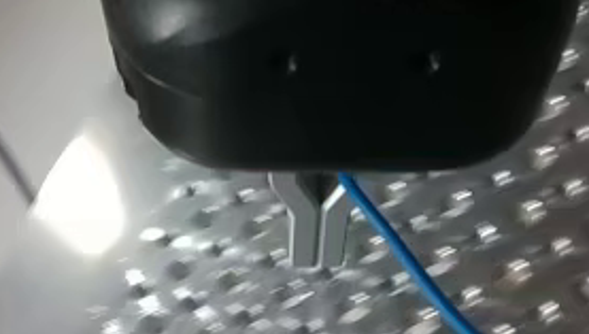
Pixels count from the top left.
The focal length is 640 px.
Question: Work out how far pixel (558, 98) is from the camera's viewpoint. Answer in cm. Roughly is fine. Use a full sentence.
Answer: Along the camera's viewing axis, pixel (558, 98) is 22 cm out.

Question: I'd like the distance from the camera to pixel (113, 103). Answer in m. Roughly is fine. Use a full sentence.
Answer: Pixel (113, 103) appears at a camera distance of 0.27 m.

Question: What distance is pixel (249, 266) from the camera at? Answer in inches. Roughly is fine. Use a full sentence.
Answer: Pixel (249, 266) lies at roughly 8 in from the camera.

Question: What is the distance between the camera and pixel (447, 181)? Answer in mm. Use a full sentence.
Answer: Pixel (447, 181) lies at roughly 208 mm from the camera.

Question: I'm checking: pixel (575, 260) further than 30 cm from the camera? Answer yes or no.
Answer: no

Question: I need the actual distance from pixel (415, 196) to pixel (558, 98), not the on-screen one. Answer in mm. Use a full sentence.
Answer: distance from pixel (415, 196) to pixel (558, 98) is roughly 57 mm

